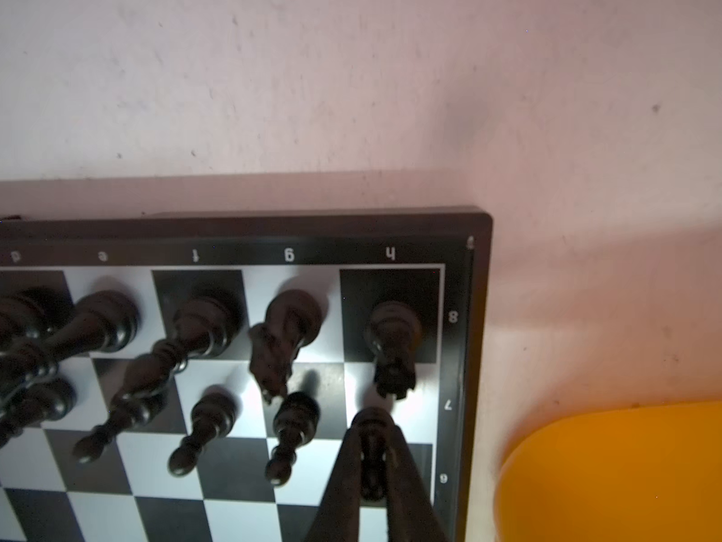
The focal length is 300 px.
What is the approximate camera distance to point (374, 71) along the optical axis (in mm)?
94

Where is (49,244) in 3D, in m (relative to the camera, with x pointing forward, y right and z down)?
(0.104, -0.104, -0.009)

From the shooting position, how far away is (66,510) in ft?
0.47

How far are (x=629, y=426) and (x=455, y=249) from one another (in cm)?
8.8

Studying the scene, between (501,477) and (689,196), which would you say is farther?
(501,477)

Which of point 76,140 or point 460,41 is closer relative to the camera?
point 460,41

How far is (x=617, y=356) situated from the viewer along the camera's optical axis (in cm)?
11.2

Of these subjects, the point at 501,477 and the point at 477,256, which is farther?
the point at 501,477

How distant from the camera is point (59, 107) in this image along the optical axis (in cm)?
10.7

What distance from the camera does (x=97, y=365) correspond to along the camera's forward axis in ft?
0.38

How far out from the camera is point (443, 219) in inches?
3.55

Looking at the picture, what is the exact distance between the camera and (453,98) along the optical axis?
94 mm

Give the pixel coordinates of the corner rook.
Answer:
[394, 342]

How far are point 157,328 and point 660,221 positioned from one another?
17.4cm

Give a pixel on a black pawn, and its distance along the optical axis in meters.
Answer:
(371, 450), 0.086 meters

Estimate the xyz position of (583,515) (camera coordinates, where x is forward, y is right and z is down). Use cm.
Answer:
(8.4, 6.3, 6.4)

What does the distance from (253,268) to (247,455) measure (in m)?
0.07

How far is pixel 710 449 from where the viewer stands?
8.8cm

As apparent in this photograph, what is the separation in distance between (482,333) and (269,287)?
71 mm
